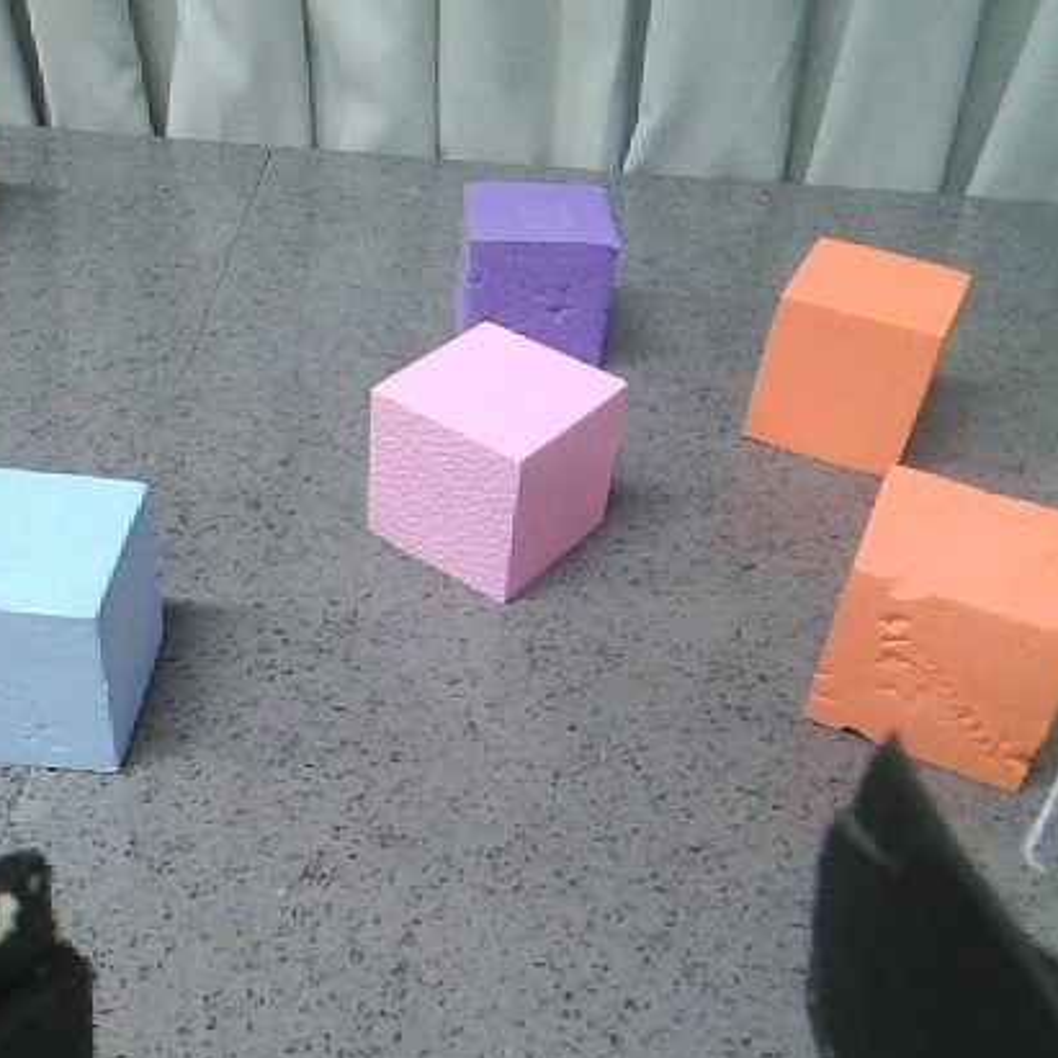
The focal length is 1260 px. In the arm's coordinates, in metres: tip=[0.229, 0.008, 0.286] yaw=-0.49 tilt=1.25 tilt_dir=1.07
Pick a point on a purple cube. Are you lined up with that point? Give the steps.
Purple cube: pixel (539, 243)
Where the gripper would land if lowered vertically: below the image
Offset right in the image ~ 0.049 m
Offset up in the image ~ 0.401 m
Image right, in the arm's axes = (cos(yaw), sin(yaw)) = (cos(-0.49), sin(-0.49)) = (0.882, -0.471)
Image up, in the arm's axes = (-sin(yaw), cos(yaw)) = (0.471, 0.882)
Move = offset right * image right + offset up * image up = 0.049 * (0.882, -0.471) + 0.401 * (0.471, 0.882) = (0.232, 0.331) m
Goal = tip + move = (0.229, 0.008) + (0.232, 0.331) = (0.461, 0.339) m
Distance to move = sqrt(0.232**2 + 0.331**2) = 0.404 m
Lined up (within 0.02 m)? 0.404 >= 0.02, so no
